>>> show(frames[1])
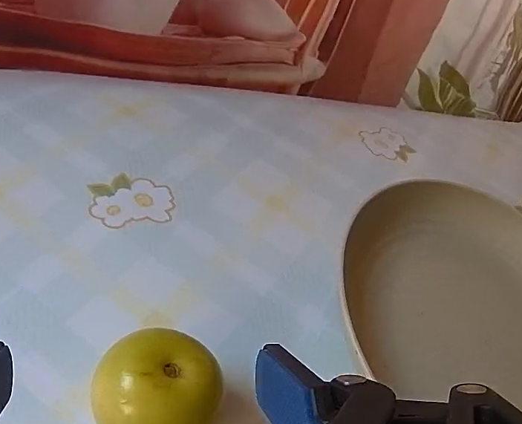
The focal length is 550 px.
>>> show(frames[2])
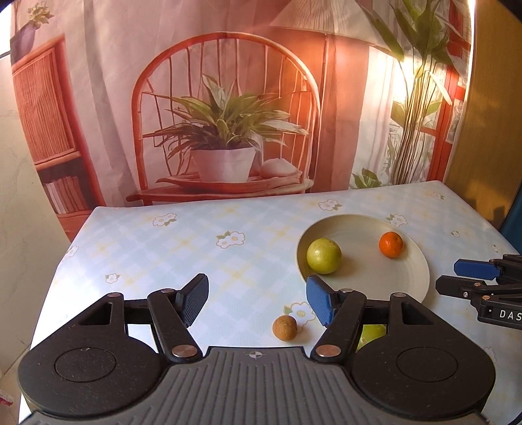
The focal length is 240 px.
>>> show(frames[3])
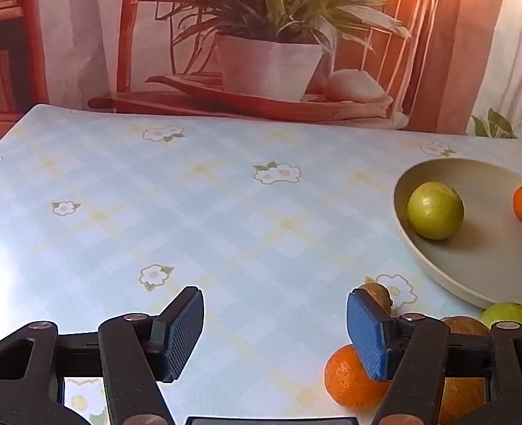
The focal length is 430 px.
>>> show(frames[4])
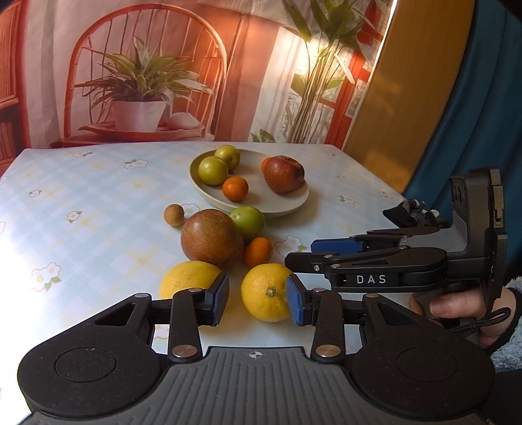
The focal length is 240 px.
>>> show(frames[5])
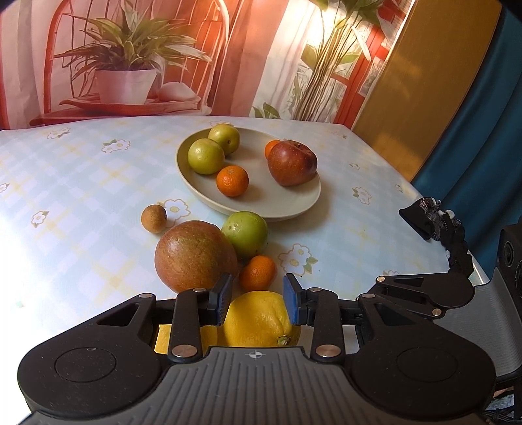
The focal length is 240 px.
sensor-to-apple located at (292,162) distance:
0.291 m.
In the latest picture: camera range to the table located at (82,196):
0.232 m.
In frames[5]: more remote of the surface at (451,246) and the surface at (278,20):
The surface at (278,20).
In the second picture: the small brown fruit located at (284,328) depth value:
0.233 m.
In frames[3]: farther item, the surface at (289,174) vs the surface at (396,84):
The surface at (396,84).
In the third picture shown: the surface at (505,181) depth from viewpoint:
0.384 m.
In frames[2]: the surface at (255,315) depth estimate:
0.272 m.
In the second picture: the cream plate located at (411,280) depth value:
0.285 m.
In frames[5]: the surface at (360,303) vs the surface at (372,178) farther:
The surface at (372,178).
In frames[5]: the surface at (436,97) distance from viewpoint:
0.571 m.
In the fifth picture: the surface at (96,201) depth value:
0.234 m.
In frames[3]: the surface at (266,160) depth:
0.421 m.
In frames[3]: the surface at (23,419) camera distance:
0.058 m.
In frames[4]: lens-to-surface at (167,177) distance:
0.380 m.
